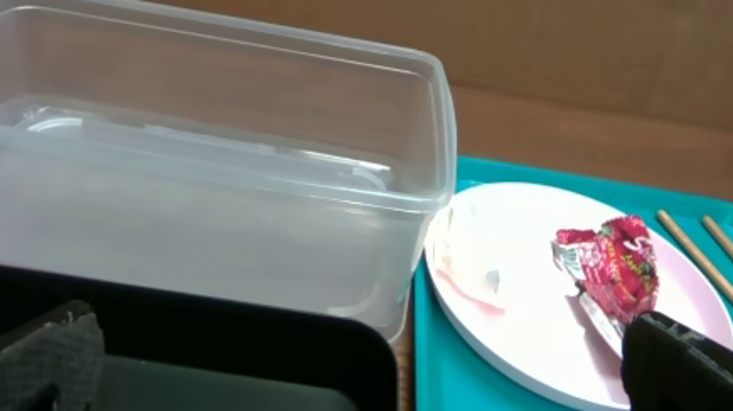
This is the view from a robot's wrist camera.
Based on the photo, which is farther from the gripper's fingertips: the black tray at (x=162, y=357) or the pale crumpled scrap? pale crumpled scrap
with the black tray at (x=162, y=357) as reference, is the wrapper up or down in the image up
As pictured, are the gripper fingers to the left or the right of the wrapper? left
